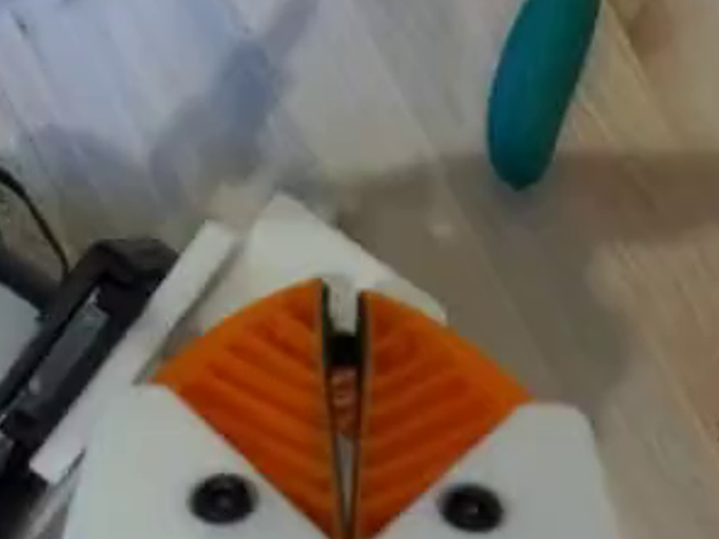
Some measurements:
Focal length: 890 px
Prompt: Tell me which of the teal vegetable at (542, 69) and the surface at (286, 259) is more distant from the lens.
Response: Looks like the teal vegetable at (542, 69).

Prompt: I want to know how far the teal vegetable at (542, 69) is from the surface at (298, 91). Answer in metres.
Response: Estimated: 0.105 metres.

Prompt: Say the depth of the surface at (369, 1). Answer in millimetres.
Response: 377 millimetres from the camera.

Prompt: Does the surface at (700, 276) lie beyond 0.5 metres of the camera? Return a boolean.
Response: false

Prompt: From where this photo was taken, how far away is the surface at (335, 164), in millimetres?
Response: 385 millimetres or so.

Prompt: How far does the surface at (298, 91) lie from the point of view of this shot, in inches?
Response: Roughly 15.1 inches.

